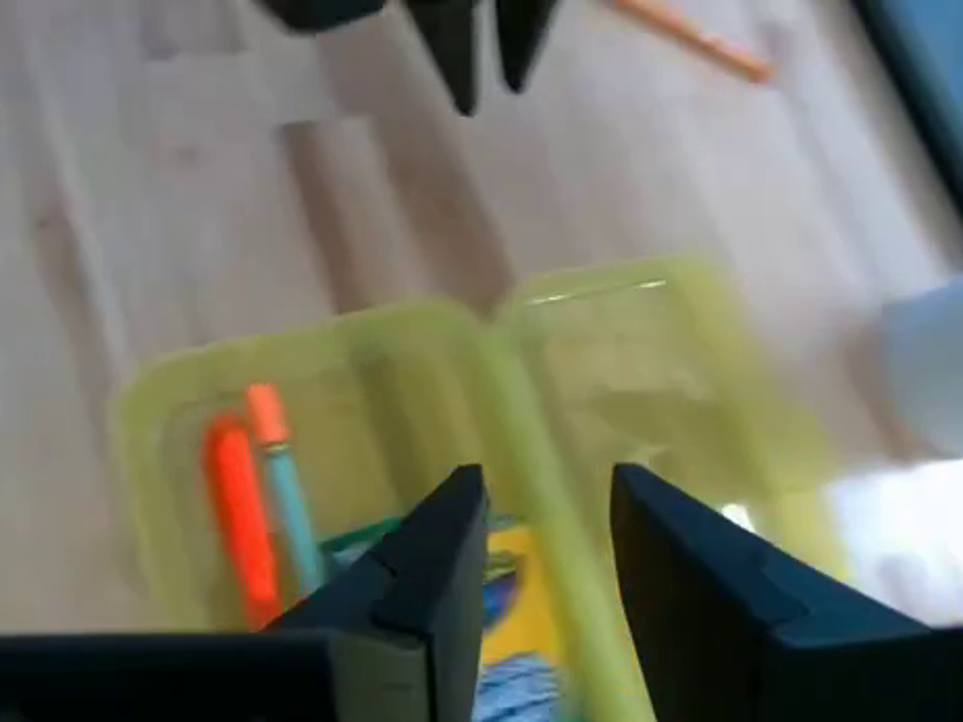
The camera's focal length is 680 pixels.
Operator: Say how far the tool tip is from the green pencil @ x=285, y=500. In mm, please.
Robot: It measures 186mm.
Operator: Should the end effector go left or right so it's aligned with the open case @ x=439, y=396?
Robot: Left for the open case @ x=439, y=396.
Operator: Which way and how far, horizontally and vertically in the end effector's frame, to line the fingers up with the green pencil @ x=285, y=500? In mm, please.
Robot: The alignment correction needed for the green pencil @ x=285, y=500 in the gripper frame is 93mm to the left and 84mm down.
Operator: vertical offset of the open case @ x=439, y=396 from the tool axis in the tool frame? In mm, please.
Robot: The up/down move of the end effector in its own frame that lines it up with the open case @ x=439, y=396 is 60mm down.
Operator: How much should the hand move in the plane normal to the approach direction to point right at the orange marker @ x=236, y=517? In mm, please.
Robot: The gripper should go 109mm to the left and 85mm down.
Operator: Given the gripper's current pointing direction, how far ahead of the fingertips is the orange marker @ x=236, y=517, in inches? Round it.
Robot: 5in from the fingertips.
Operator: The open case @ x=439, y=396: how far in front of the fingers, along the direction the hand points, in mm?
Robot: Still 185mm.
